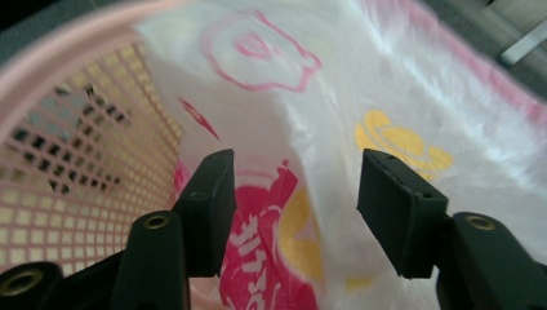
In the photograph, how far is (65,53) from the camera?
6.66 inches

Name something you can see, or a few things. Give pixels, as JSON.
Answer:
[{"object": "basket wall", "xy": [78, 160]}, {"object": "bag", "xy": [386, 83]}]

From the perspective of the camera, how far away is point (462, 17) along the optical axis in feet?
4.389

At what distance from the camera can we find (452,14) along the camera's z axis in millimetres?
1341

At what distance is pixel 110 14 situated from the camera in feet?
0.593
